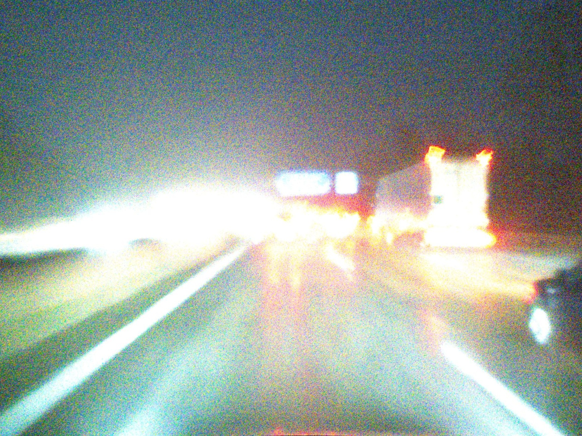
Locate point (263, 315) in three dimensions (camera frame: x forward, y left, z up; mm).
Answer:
(8960, 415, -1416)

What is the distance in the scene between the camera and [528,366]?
20.9 ft

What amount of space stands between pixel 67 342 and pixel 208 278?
7291mm

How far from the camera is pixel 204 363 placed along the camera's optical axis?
6.24 metres

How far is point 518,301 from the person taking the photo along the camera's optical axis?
11.2 metres

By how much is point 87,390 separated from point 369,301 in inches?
256

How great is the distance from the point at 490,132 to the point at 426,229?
482 cm

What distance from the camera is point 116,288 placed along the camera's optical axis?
10.5 m

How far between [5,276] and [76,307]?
1919 mm

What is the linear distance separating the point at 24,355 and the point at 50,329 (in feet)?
2.63

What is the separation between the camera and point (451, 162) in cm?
2496

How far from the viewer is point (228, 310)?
9734 millimetres

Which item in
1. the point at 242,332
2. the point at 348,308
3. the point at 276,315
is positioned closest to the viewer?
the point at 242,332

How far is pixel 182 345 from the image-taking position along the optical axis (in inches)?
275

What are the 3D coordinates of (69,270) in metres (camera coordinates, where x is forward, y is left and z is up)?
(8.55, 3.19, -0.72)

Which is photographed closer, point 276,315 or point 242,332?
point 242,332

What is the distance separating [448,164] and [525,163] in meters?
3.13

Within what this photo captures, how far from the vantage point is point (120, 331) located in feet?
25.4

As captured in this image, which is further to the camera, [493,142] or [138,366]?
[493,142]

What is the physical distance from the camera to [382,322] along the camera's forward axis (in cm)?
853

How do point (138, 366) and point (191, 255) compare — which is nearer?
point (138, 366)

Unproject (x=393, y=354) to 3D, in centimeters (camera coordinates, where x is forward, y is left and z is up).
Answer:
(655, -115, -146)

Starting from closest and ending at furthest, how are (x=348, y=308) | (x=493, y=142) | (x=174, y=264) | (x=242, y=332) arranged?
(x=242, y=332) → (x=348, y=308) → (x=174, y=264) → (x=493, y=142)
